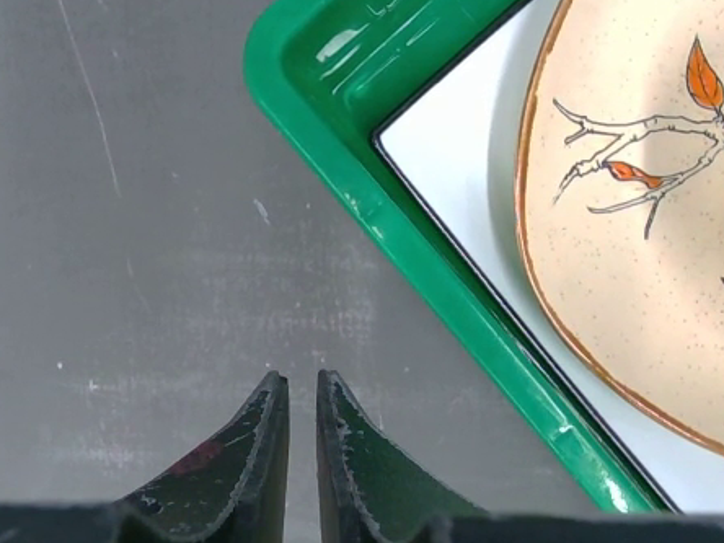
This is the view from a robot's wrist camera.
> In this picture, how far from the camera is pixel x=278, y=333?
approx. 252 millimetres
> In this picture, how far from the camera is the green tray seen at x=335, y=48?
approx. 212 millimetres
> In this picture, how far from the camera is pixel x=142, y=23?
approx. 247 millimetres
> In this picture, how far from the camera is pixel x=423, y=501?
approx. 76 millimetres
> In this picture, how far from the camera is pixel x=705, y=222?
approx. 209 millimetres
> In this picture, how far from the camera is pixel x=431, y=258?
approx. 181 millimetres
